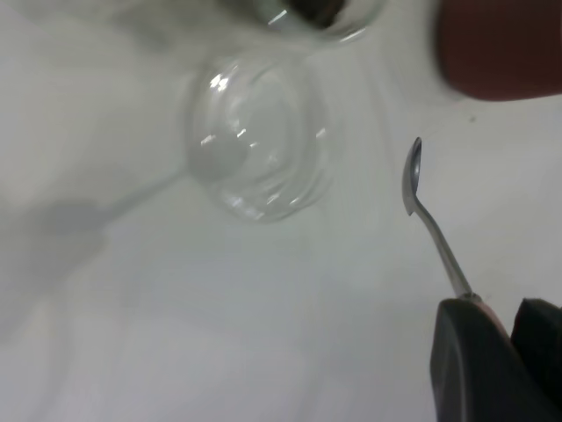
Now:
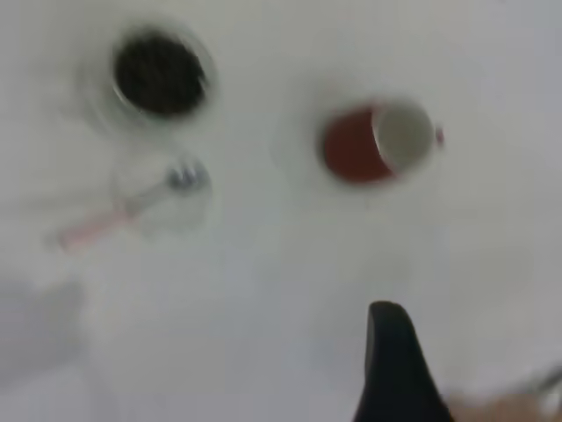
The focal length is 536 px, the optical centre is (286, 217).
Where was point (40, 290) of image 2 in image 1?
[74, 343]
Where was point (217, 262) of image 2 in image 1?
[315, 227]
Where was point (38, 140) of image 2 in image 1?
[22, 41]
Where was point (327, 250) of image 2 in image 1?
[427, 180]
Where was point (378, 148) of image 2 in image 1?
out of view
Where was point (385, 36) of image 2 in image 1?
out of view
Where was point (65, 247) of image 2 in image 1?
[105, 256]
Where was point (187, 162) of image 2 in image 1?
[276, 66]
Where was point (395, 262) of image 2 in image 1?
[485, 181]
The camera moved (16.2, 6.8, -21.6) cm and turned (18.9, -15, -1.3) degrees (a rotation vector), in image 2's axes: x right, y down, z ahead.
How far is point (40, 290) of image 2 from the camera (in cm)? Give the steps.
Same point in image 1: (74, 343)
Lens distortion: small
With the camera's turn undone = (74, 343) rotated by (-18.9, 15, 1.3) degrees = (202, 533)
Disparity in y = 533 - 290 = 243 px
Pixels from centre = 533 - 217 = 316 px
Depth = (focal length · move down - pixels from centre · move ahead) / disparity = (536 · 6.8 - 316 · (-21.6)) / 243 = (3644.8 - (-6825.6)) / 243 = 10470.4 / 243 = 43.1 cm
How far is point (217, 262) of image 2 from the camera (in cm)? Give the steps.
Same point in image 1: (315, 227)
Lens distortion: small
With the camera's turn undone = (315, 227) rotated by (-18.9, 15, 1.3) degrees = (467, 421)
Disparity in x = 467 - 217 = 250 px
Pixels from centre = 467 - 286 = 181 px
Depth = (focal length · move right - pixels from centre · move ahead) / disparity = (536 · 16.2 - 181 · (-21.6)) / 250 = (8683.2 - (-3909.6)) / 250 = 12592.8 / 250 = 50.4 cm
